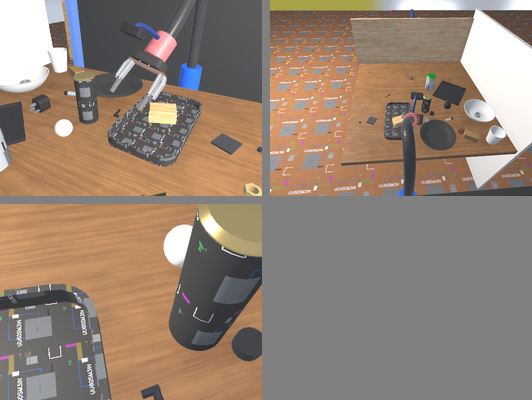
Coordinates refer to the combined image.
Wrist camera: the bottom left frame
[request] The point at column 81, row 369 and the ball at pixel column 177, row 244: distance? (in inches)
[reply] 5.6 in.
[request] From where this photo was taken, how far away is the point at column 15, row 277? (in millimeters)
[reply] 273 mm.
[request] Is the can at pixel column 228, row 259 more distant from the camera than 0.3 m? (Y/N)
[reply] N.
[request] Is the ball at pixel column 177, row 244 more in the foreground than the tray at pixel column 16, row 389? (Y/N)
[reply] N.
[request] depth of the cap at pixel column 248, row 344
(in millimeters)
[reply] 217 mm.
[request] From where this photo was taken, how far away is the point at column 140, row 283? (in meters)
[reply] 0.269 m.
